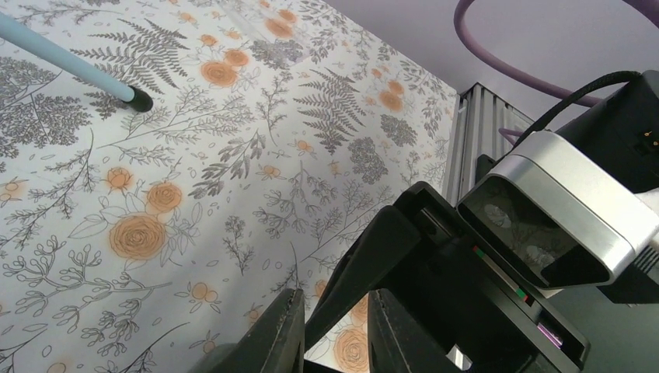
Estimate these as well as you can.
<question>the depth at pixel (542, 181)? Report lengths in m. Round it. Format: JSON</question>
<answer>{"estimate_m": 0.09}</answer>
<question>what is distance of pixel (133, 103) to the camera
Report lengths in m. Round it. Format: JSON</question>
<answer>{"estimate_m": 0.31}</answer>
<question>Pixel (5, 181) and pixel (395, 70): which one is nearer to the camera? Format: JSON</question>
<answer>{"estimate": "pixel (5, 181)"}</answer>
